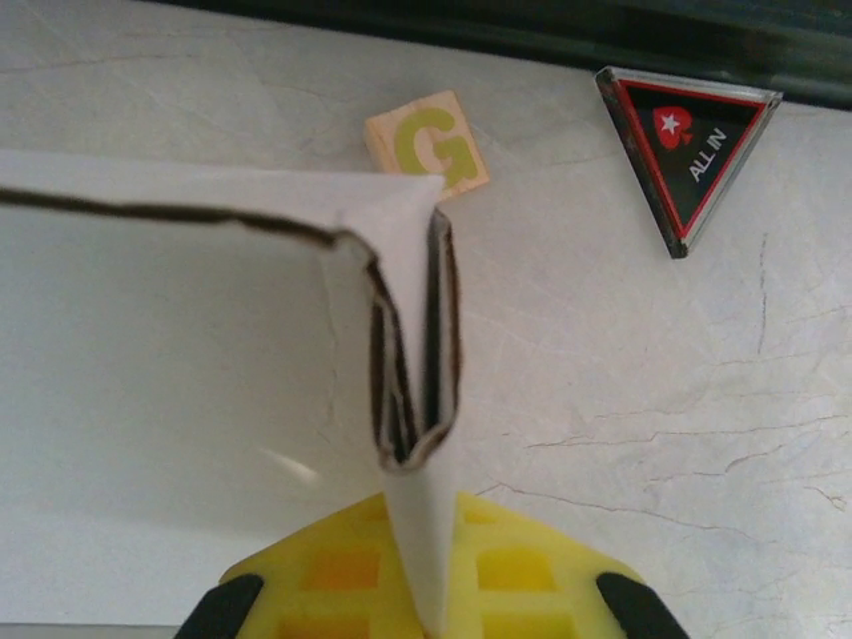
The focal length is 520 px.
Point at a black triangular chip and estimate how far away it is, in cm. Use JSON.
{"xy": [690, 132], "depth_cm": 18.0}
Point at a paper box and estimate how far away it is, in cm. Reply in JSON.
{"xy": [229, 340], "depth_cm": 14.4}
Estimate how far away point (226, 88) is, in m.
0.158
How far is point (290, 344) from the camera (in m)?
0.145
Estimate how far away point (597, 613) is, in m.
0.056
